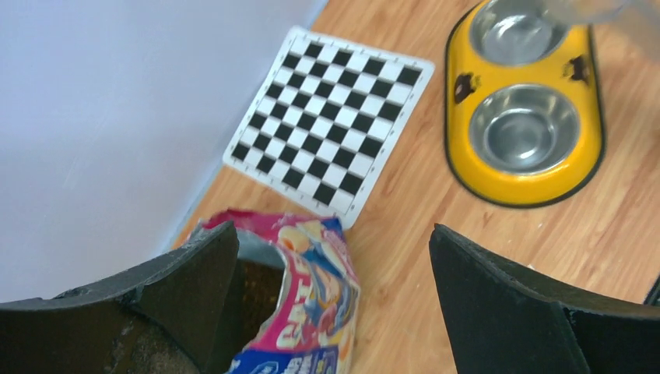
Query: If you measured straight from the spot at x=326, y=195 to the spot at x=267, y=279 with a ruler, what would you get? Roughly is fine.
Result: ~18 cm.
Query: depth check: the spot at x=261, y=33 vs the spot at x=149, y=112, which is farther
Result: The spot at x=261, y=33.
Query: How far from the camera would you say the spot at x=267, y=279 is? Roughly is fine.
Result: ~51 cm.
Query: Quick check: how far is the spot at x=107, y=237 from the spot at x=261, y=33? Roughly is fine.
Result: ~49 cm.
Query: Could you tell me how far apart the spot at x=389, y=109 and the spot at x=149, y=112 really are? Roughly is fine.
Result: ~42 cm.
Query: From this vantage point, how far off is the spot at x=326, y=195? Roughly is fine.
Result: ~61 cm.
